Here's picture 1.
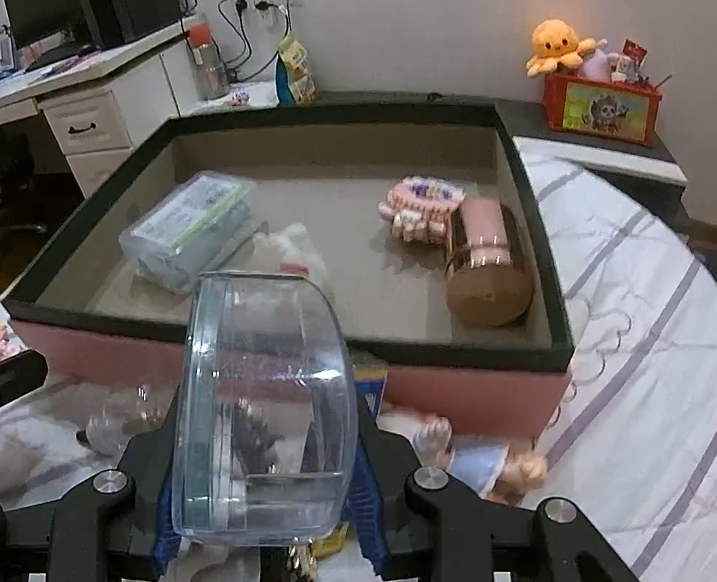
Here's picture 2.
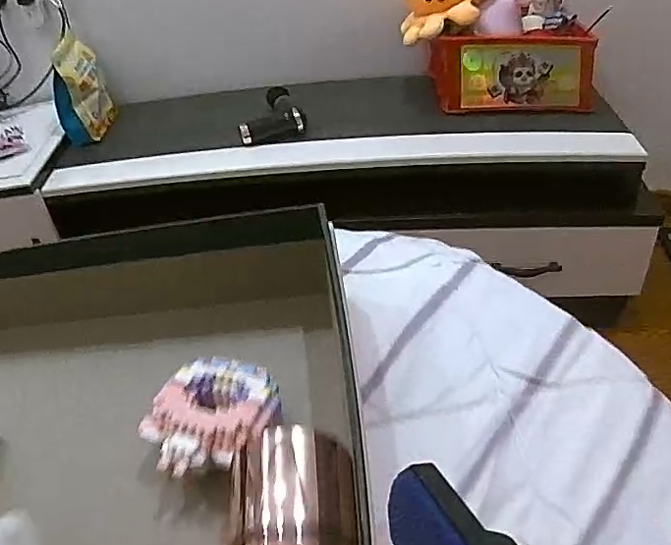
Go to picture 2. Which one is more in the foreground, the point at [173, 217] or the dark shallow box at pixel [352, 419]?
The dark shallow box at pixel [352, 419].

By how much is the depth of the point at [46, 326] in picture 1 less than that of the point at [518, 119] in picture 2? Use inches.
36.4 inches.

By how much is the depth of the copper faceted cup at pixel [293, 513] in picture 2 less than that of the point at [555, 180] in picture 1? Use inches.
5.6 inches.

